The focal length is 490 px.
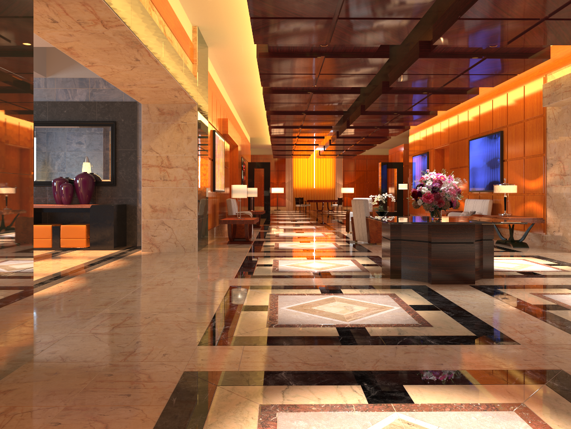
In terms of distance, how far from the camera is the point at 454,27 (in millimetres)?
6573

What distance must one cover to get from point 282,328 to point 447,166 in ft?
46.4

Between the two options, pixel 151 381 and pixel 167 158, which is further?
pixel 167 158

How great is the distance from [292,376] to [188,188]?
662 centimetres

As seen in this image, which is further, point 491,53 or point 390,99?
point 390,99

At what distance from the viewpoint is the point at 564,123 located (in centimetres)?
935

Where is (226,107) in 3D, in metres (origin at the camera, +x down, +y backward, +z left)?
(-2.59, -14.73, 1.77)

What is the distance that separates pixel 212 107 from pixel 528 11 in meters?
7.28

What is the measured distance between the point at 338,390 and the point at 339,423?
1.25 ft

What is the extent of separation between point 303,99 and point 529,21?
230 inches

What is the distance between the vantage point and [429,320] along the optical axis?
4.17 metres

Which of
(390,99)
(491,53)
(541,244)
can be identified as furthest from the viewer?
(390,99)

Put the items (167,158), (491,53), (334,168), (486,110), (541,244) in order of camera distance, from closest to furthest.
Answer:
(491,53), (167,158), (541,244), (486,110), (334,168)

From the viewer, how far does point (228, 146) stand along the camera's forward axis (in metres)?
15.1

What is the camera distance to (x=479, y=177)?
1308cm

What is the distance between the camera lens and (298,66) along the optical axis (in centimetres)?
855

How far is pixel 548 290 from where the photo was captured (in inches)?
215

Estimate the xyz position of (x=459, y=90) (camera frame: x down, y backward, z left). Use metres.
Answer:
(-2.30, -10.96, -3.87)

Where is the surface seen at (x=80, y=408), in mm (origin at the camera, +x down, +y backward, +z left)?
(1063, -2460, 1023)

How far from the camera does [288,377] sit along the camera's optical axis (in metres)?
2.88

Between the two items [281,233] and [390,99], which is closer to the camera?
[390,99]

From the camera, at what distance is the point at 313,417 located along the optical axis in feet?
7.75

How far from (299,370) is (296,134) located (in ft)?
51.7
